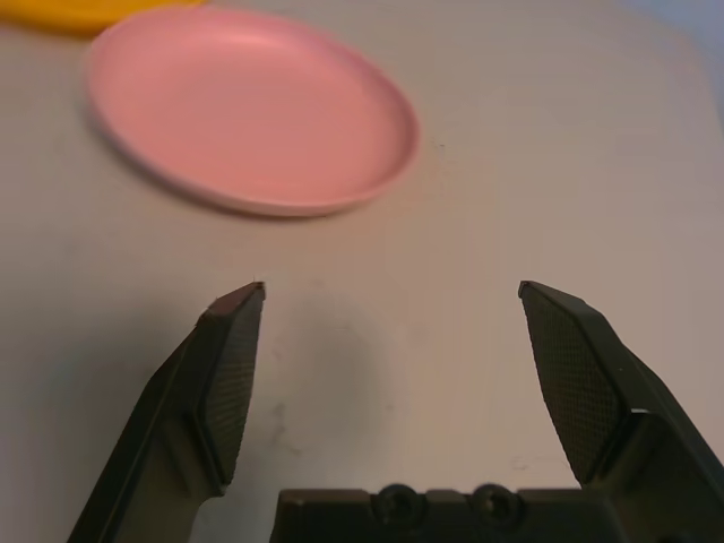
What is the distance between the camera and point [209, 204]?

23.8 centimeters

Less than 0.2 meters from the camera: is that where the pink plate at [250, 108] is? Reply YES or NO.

NO

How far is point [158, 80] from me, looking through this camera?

26.5 centimeters

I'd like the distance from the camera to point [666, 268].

32.1 centimeters

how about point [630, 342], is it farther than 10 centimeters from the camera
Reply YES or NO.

YES

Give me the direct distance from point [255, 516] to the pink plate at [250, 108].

23.5 centimeters

